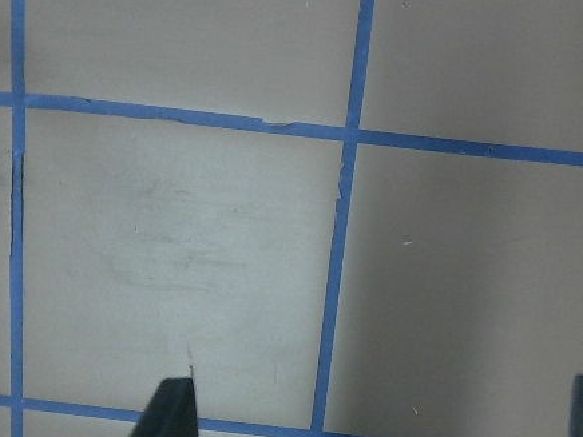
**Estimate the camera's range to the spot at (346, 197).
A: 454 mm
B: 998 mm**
A

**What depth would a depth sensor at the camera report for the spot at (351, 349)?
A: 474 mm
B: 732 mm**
A

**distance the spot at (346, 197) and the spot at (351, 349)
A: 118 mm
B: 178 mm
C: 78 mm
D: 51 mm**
A

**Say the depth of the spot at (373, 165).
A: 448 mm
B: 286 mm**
A

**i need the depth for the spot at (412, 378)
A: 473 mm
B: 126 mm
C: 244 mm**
A

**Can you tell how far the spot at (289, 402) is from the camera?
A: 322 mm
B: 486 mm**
B

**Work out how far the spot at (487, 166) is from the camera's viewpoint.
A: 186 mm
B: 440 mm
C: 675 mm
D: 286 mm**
B

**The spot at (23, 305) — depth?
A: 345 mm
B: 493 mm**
B

